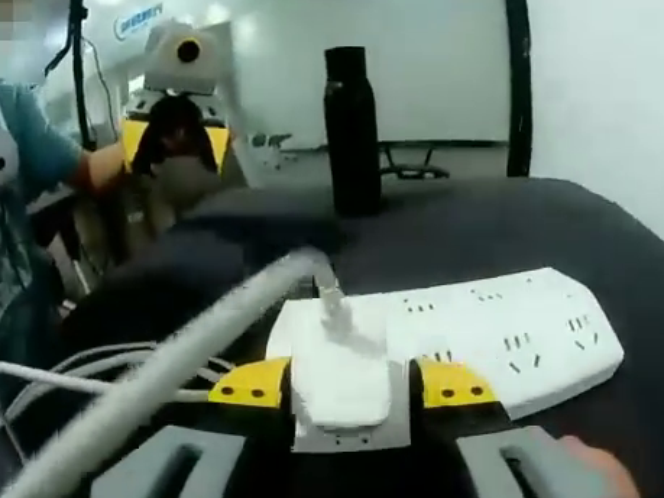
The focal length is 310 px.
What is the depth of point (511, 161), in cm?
71.5
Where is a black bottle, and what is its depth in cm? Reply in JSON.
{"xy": [350, 119], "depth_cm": 34.7}
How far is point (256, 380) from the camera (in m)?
0.082
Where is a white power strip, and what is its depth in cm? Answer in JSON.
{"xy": [534, 332], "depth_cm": 14.1}
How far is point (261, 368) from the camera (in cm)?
8.9
